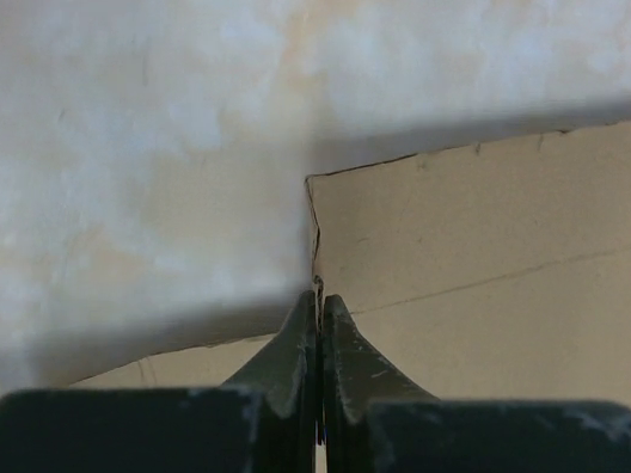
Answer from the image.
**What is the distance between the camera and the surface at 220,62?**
159 mm

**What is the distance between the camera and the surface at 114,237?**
170 mm

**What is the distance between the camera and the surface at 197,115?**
163 mm

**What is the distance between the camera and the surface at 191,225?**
174 mm

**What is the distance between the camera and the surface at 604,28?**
184 mm

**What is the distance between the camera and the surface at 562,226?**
204 mm

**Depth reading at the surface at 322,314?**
130 mm

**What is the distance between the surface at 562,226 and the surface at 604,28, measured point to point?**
81 mm

